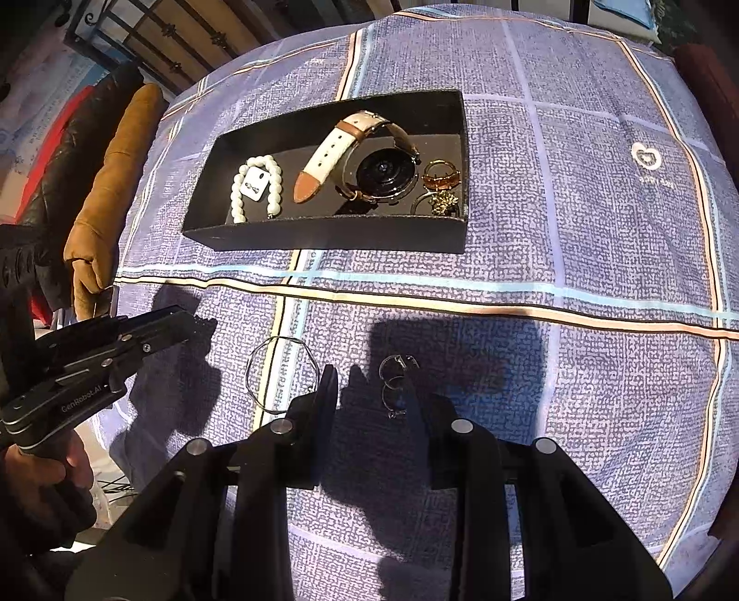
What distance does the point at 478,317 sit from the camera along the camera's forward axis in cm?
13.9

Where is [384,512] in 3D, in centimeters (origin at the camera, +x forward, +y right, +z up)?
(12.3, 0.9, -11.6)

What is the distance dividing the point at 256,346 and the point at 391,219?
0.396 ft

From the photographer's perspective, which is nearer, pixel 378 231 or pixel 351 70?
pixel 378 231

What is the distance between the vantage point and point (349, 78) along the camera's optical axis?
0.21 metres

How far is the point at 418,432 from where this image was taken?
0.273 feet

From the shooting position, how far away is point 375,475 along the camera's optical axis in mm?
132

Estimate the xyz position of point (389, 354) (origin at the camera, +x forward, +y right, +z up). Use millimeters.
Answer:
(150, 11, -30)

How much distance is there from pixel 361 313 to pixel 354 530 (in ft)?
0.43

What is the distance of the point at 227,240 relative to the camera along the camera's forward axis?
182 mm

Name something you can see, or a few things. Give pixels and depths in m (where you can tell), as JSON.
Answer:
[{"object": "watch", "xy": [383, 173], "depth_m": 0.168}, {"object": "pearl bracelet", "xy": [238, 192]}, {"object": "thin wire bangle", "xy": [281, 372]}, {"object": "black tray", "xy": [323, 233], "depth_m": 0.156}, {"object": "mustard cushion", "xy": [110, 184]}]

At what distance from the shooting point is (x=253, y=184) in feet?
0.68

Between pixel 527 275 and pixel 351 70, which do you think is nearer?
pixel 527 275

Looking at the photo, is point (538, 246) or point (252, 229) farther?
point (252, 229)

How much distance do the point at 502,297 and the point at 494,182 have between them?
73mm

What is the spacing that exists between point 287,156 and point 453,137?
133 mm

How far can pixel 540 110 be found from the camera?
0.482 ft

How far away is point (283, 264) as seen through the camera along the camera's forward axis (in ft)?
0.62
